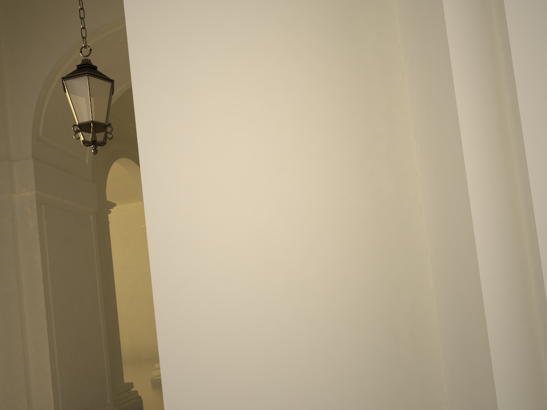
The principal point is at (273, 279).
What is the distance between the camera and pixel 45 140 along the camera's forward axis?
6.48 m

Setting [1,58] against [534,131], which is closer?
[534,131]

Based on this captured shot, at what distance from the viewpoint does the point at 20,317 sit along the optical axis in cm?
600

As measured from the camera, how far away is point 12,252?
605 cm

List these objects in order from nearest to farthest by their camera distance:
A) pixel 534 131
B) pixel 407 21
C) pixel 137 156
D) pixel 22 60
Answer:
pixel 534 131, pixel 407 21, pixel 22 60, pixel 137 156

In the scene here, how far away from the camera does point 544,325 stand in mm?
477

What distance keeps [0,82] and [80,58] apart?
107cm

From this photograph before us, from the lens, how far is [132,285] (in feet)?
65.2

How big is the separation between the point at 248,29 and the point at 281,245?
44 centimetres

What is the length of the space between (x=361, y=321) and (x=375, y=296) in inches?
2.1

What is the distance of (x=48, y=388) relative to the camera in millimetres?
6006

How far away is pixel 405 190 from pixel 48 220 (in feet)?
21.0

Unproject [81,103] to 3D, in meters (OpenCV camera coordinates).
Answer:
(-1.70, -1.56, 4.14)

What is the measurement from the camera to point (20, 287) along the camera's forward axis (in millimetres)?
6068

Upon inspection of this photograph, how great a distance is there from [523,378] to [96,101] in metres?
4.44

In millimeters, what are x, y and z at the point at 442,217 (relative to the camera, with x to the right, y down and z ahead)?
(246, -90, 681)

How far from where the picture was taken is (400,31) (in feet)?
2.85

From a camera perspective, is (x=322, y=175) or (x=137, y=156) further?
(x=137, y=156)

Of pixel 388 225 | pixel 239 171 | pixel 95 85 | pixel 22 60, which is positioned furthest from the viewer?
pixel 22 60

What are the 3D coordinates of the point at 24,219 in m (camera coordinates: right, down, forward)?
(-3.27, -0.79, 6.15)

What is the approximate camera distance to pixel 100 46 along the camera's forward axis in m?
6.36

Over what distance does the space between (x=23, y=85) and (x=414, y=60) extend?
22.5 feet

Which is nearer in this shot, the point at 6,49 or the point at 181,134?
the point at 181,134
